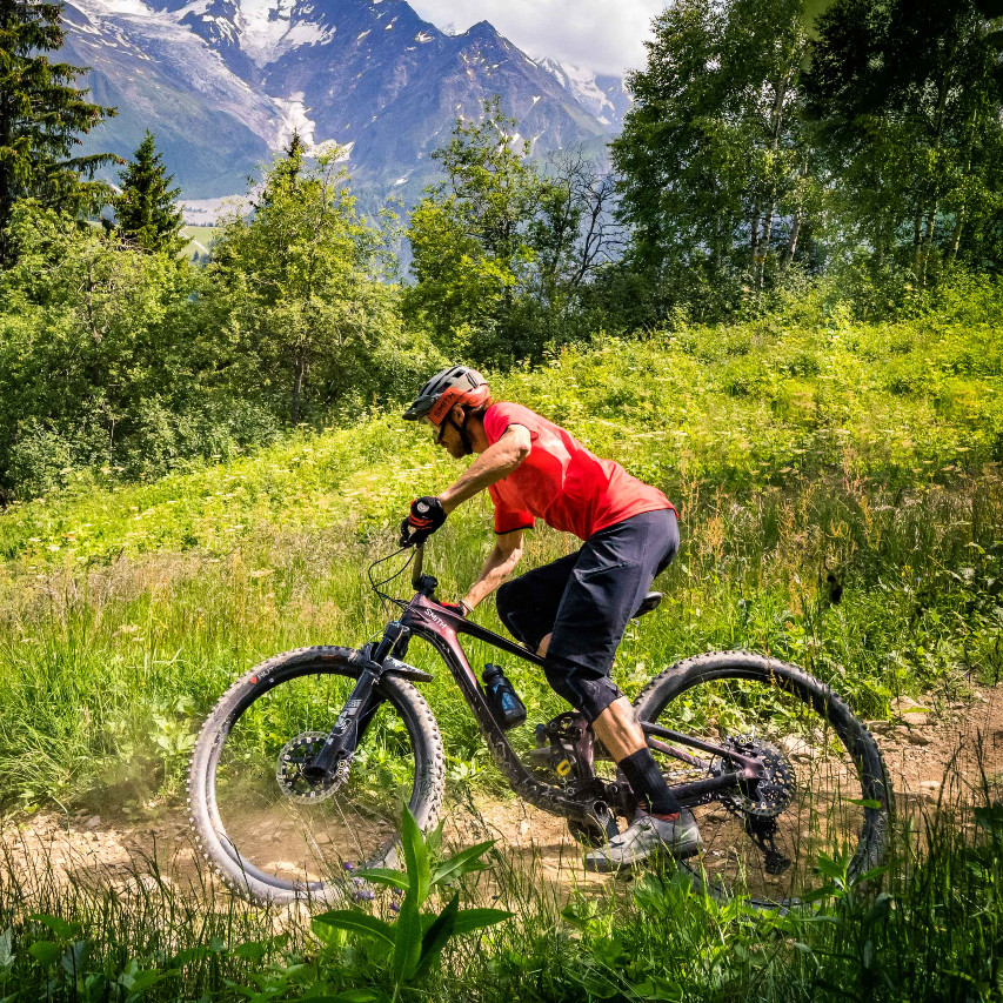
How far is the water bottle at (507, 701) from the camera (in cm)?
343.2
